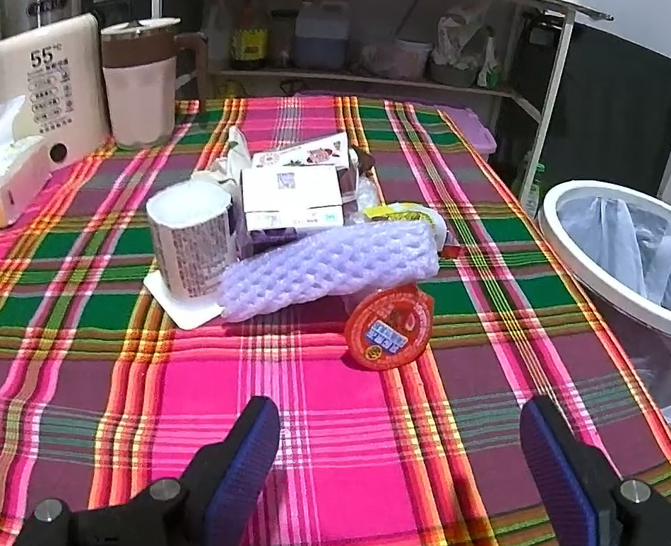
Need the farther of the spot at pixel 364,489 and the spot at pixel 79,259 from the camera. The spot at pixel 79,259
Hey, which is nearer the camera, the spot at pixel 437,319 or the spot at pixel 623,106? The spot at pixel 437,319
From the camera, how far is the spot at pixel 515,250, in inches? 12.2 inches
Say the depth of the spot at pixel 533,30. (Unit: inches) 44.6 inches
Camera-to-spot at pixel 425,210 range, in inches? 11.2 inches
Estimate how far the spot at pixel 425,210 lies from the spot at pixel 364,489 in the physical scene. (Unit: inches) 7.3 inches
How far is the spot at pixel 79,259 away from the spot at pixel 437,319, in inches? 10.0 inches
